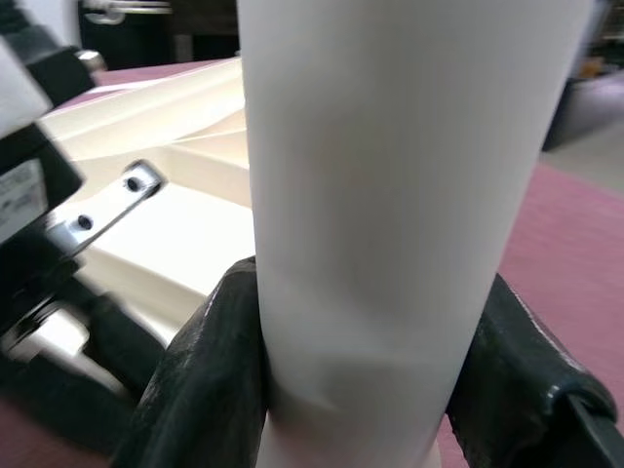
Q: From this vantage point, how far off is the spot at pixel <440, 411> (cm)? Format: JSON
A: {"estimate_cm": 6.8}
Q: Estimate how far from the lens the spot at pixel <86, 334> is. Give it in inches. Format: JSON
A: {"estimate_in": 5.6}
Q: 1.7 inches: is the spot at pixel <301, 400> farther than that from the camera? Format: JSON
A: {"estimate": true}
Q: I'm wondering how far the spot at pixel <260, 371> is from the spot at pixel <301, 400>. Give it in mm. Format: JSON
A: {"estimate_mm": 9}
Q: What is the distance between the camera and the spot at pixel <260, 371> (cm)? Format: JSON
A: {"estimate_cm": 6.8}
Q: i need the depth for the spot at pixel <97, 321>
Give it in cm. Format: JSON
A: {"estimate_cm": 14.1}
